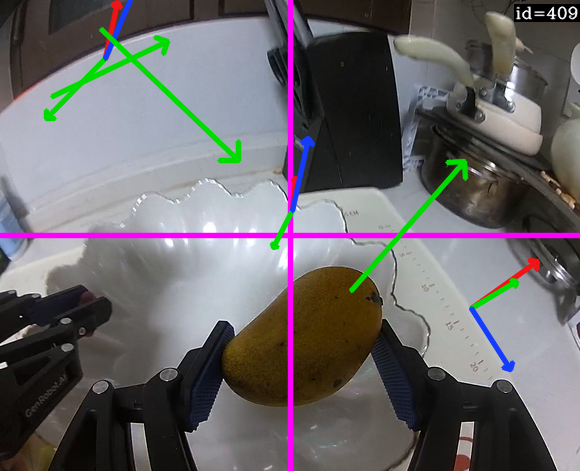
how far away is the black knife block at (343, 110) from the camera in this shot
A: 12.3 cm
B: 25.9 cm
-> B
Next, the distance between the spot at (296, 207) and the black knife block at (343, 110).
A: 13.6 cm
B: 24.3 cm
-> A
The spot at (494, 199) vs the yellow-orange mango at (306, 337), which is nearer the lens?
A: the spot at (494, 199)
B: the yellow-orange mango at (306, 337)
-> B
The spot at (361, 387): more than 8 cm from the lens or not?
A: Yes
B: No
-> A
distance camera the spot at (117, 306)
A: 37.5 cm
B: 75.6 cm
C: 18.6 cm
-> C
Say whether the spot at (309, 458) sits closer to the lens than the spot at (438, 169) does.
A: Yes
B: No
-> A
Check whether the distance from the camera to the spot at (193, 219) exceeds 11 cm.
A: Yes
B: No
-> A
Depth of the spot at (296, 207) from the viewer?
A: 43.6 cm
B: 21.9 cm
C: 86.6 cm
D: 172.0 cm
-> B
